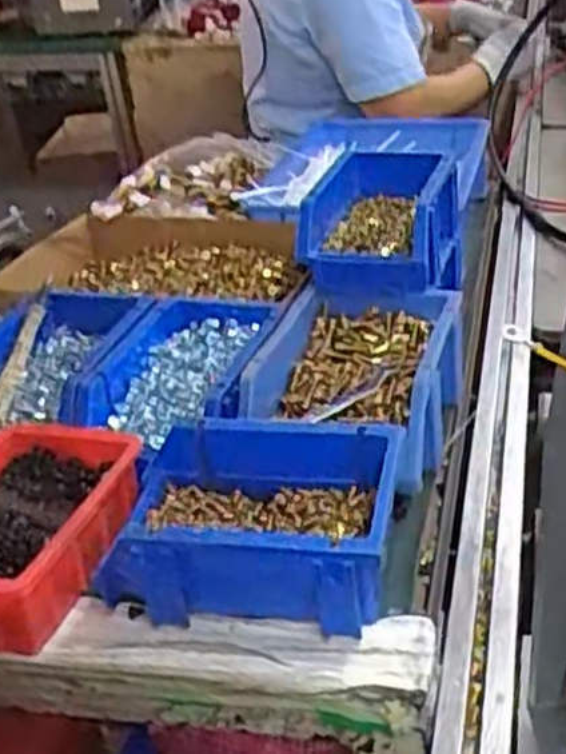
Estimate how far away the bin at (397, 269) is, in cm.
76.2
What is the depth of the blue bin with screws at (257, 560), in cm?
53.2
